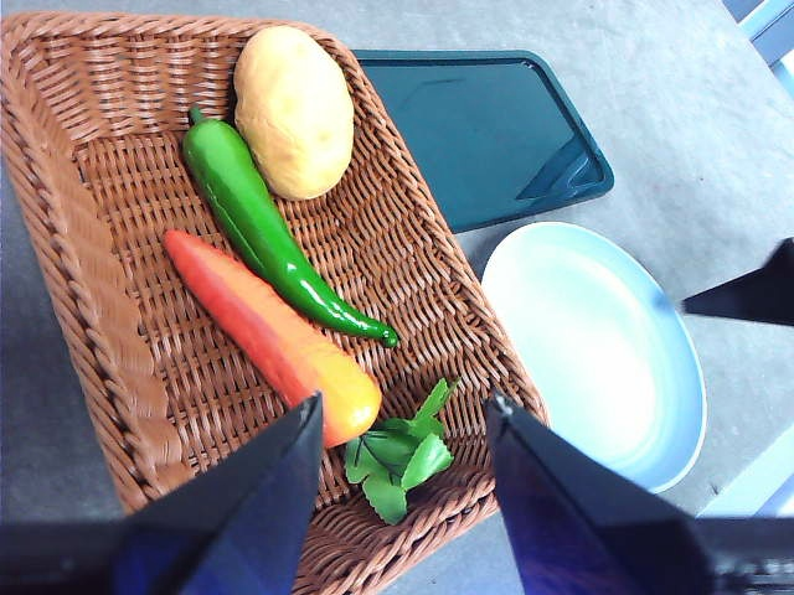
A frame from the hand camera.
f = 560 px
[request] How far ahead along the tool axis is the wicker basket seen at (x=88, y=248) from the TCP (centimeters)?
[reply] 12.2
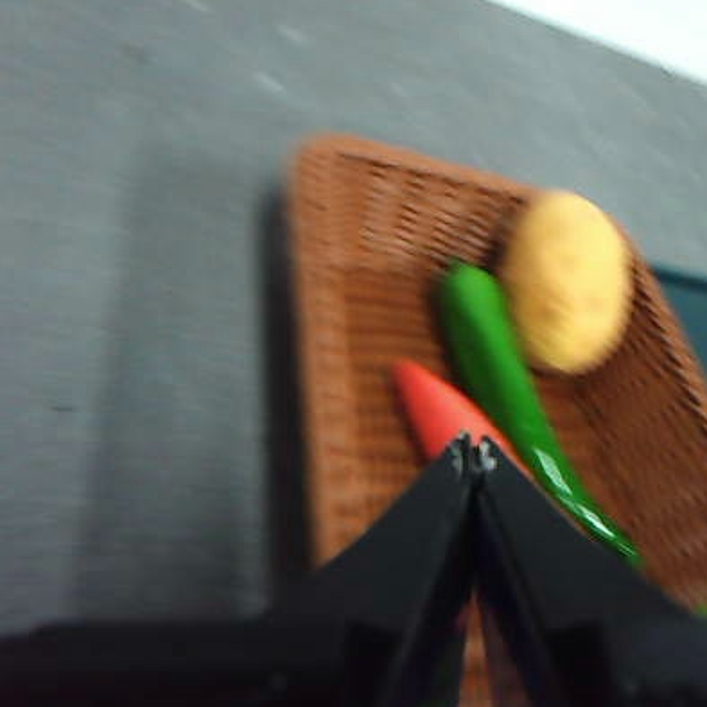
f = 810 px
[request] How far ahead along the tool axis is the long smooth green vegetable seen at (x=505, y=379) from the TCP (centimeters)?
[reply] 20.0
